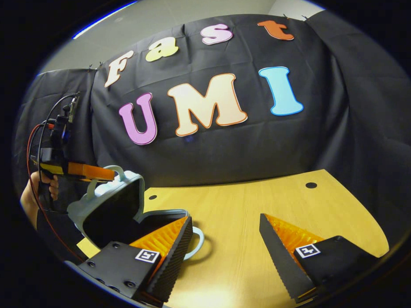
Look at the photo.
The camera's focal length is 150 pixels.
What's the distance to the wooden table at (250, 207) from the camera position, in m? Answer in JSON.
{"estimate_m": 0.509}
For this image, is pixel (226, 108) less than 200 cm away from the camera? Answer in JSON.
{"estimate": true}
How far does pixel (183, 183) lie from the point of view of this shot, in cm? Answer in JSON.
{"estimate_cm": 82.5}
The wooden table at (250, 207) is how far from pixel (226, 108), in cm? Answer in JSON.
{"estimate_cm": 53.8}
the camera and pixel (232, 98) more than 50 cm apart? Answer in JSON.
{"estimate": true}
